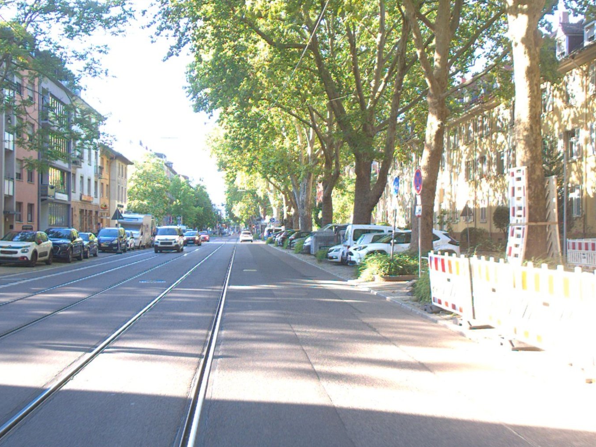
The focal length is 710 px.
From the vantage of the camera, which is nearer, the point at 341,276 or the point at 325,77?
the point at 341,276

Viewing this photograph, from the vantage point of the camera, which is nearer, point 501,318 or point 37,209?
point 501,318

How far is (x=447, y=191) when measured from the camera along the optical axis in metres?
61.5

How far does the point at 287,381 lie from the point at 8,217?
44.7 m

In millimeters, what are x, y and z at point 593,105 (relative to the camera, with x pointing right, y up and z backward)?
(14887, 5679, -36874)

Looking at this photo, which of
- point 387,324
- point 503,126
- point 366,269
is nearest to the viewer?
point 387,324

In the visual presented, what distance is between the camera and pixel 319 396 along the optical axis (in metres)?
6.68

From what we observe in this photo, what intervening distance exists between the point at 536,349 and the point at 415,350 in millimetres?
1625

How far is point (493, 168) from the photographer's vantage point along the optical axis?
166 ft

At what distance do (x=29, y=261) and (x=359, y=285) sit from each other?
50.4 feet

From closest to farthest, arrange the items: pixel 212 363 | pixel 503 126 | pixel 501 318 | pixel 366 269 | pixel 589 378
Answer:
pixel 589 378 < pixel 212 363 < pixel 501 318 < pixel 366 269 < pixel 503 126

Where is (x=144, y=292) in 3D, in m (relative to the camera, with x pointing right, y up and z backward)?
(-3.79, -1.62, -17.52)

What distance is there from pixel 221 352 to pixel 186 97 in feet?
132

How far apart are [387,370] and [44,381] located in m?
3.71

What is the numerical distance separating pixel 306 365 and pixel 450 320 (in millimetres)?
5299

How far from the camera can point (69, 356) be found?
8512 millimetres

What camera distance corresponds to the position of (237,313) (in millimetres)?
13227

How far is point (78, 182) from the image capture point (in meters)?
68.8

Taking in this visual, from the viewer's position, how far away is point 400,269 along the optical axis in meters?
22.2

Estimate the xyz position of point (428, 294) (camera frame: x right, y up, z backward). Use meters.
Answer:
(2.70, -1.41, -14.88)

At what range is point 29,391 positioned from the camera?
6697 mm

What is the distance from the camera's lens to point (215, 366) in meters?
8.21

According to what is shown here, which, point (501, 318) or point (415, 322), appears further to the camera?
point (415, 322)
